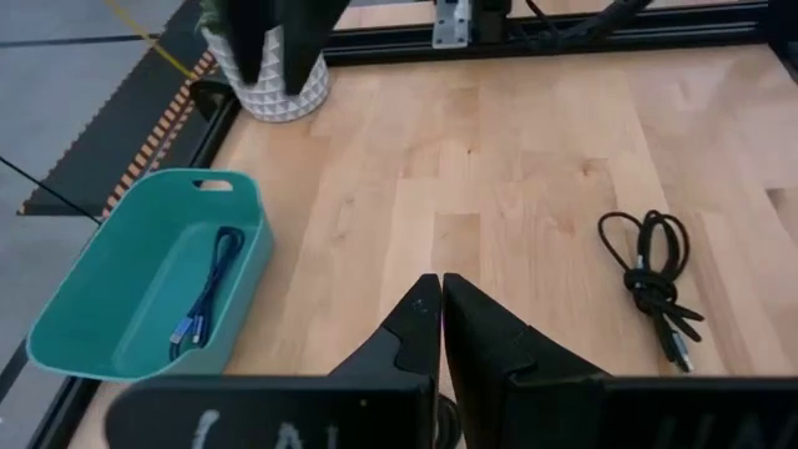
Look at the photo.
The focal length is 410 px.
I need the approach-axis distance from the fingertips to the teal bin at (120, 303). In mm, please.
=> ~239mm
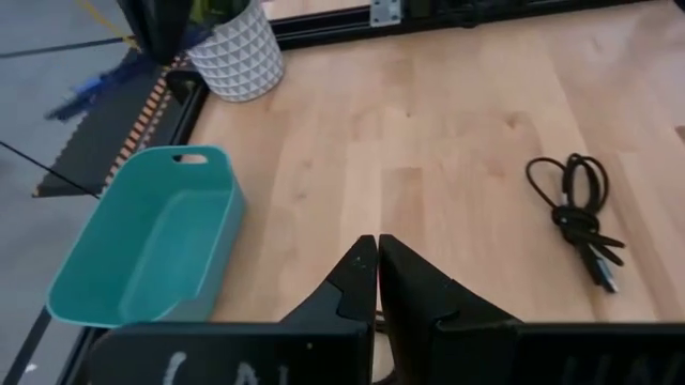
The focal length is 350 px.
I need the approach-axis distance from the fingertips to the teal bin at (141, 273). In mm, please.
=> ~254mm
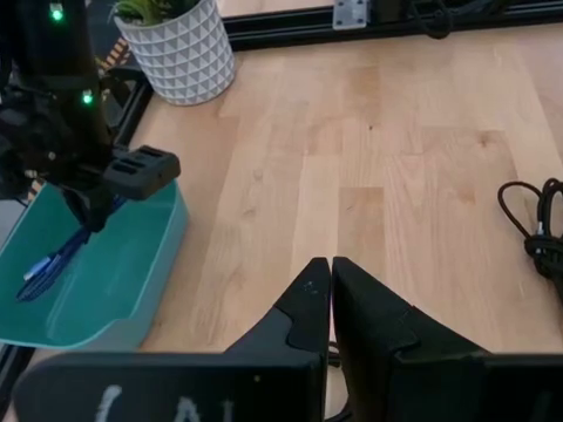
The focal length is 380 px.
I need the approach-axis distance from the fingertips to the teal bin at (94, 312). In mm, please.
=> ~231mm
